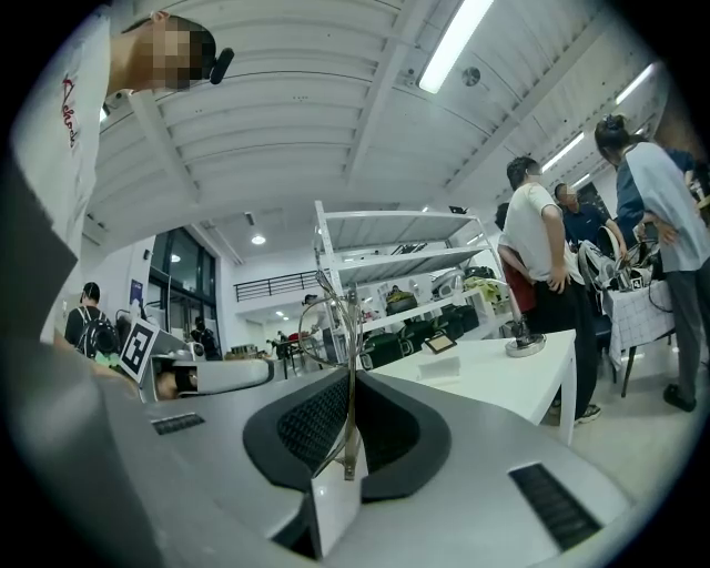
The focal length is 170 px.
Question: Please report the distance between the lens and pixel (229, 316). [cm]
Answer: Roughly 510.8 centimetres

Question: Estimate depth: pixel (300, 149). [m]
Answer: Roughly 1.492 metres

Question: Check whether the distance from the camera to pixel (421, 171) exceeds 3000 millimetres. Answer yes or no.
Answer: No

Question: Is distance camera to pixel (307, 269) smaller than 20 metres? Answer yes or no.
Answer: Yes

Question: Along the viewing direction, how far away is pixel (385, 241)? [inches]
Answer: Roughly 73.8 inches

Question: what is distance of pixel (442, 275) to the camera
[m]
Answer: Roughly 1.625 metres

